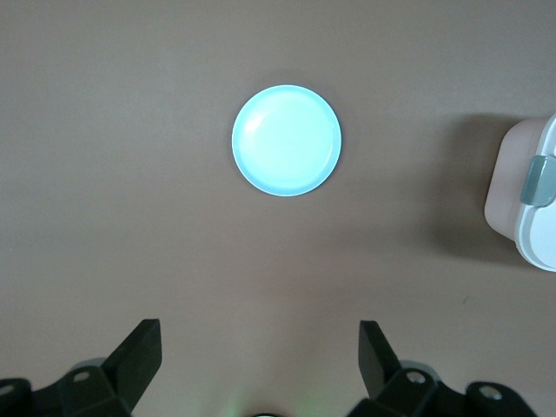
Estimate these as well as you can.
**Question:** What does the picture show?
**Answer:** A round light blue object and part of a whitish container with a clip sit on a greyish surface, with two black gripper fingers at the bottom.

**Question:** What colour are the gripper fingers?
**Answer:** Black

**Question:** How far forward is the white box at column 532, row 204, measured from the fingertips along where the gripper points? Answer in centimetres.
**Answer:** 28.0

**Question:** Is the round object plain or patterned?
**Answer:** Plain

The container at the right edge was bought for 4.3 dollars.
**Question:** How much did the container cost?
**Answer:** 4.3 dollars

